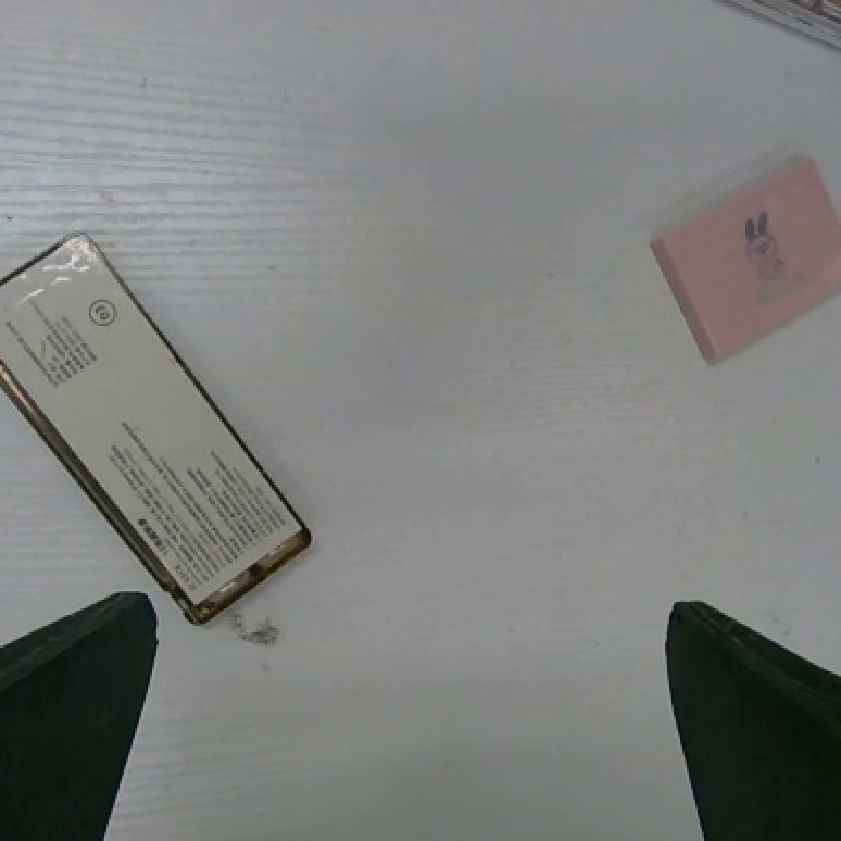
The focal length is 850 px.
How wide does the silver case measure? Roughly is fine.
about 5 cm
Figure out whether the silver case or the pink compact is nearer the camera.
the silver case
How long is the silver case please? Roughly is fine.
about 13 cm
